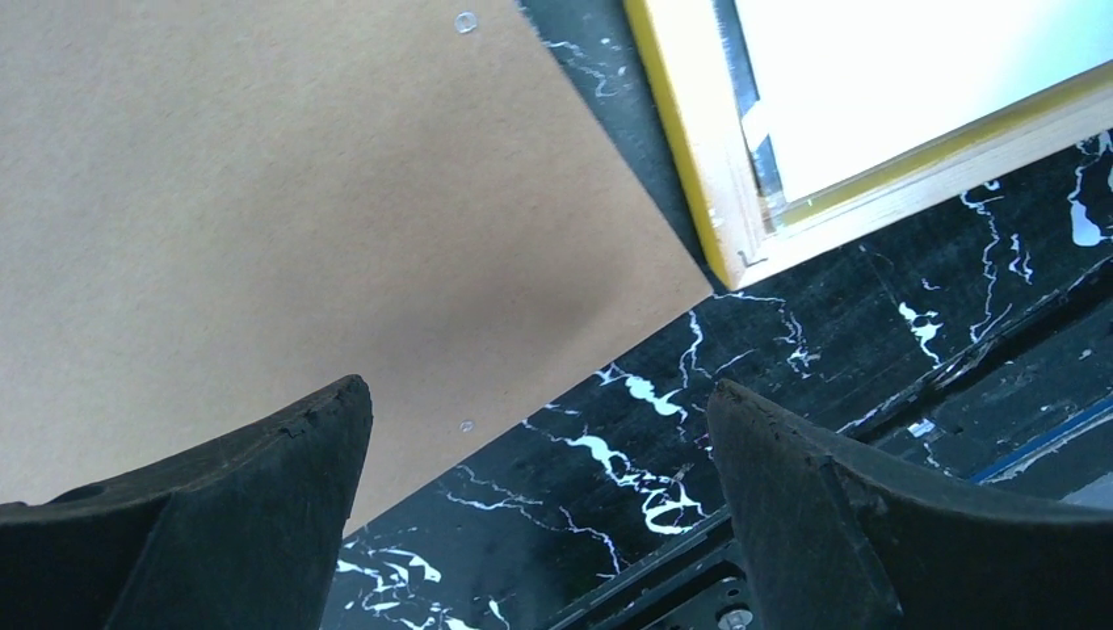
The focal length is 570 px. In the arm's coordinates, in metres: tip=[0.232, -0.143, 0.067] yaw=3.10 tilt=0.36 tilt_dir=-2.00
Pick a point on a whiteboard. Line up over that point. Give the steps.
Whiteboard: at (878, 71)
Going straight down, the gripper lands at: (519, 300)
Offset right in the picture ~ 0.096 m
Offset up in the picture ~ 0.071 m
Picture right, in the arm's axes = (cos(yaw), sin(yaw)) = (cos(3.10), sin(3.10)) = (-0.999, 0.042)
Picture up, in the arm's axes = (-sin(yaw), cos(yaw)) = (-0.042, -0.999)
Move = offset right * picture right + offset up * picture up = 0.096 * (-0.999, 0.042) + 0.071 * (-0.042, -0.999) = (-0.099, -0.067) m
New position = tip + move = (0.232, -0.143) + (-0.099, -0.067) = (0.133, -0.210) m
Length of the move = sqrt((-0.099)**2 + (-0.067)**2) = 0.120 m
Lined up already (within 0.02 m)? 0.120 >= 0.02, so no
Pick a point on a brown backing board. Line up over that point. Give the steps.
Brown backing board: at (322, 196)
Going straight down, the gripper lands at: (519, 300)
Offset right in the picture ~ -0.057 m
Offset up in the picture ~ 0.039 m
Picture right, in the arm's axes = (cos(yaw), sin(yaw)) = (cos(3.10), sin(3.10)) = (-0.999, 0.042)
Picture up, in the arm's axes = (-sin(yaw), cos(yaw)) = (-0.042, -0.999)
Move = offset right * picture right + offset up * picture up = -0.057 * (-0.999, 0.042) + 0.039 * (-0.042, -0.999) = (0.055, -0.041) m
New position = tip + move = (0.232, -0.143) + (0.055, -0.041) = (0.287, -0.184) m
Length of the move = sqrt(0.055**2 + (-0.041)**2) = 0.069 m
Lined up already (within 0.02 m)? 0.069 >= 0.02, so no
